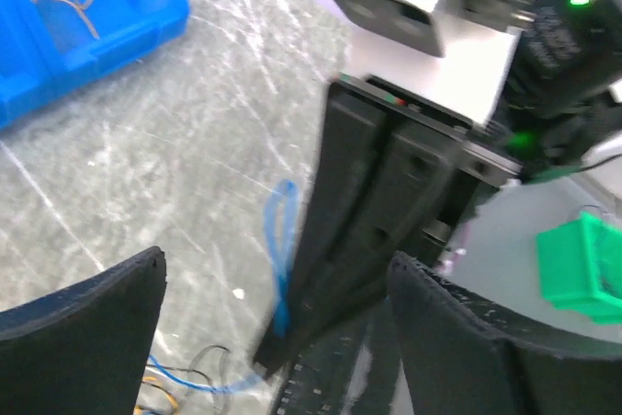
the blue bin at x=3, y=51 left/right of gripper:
left
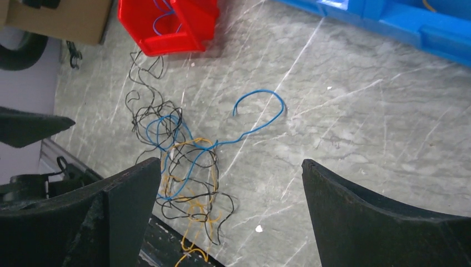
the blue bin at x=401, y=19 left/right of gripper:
right
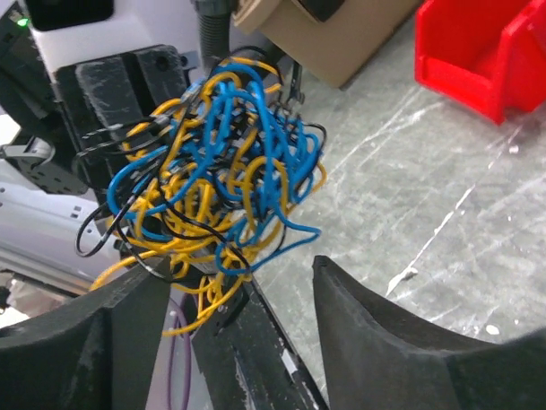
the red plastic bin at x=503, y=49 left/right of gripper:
right
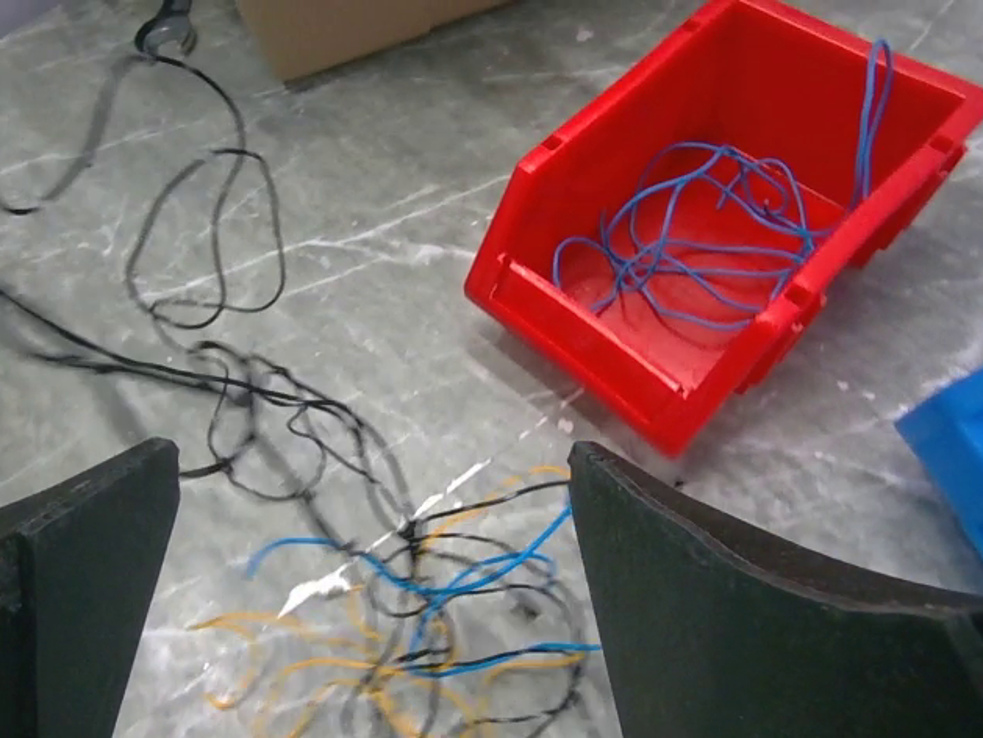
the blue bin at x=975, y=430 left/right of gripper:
right
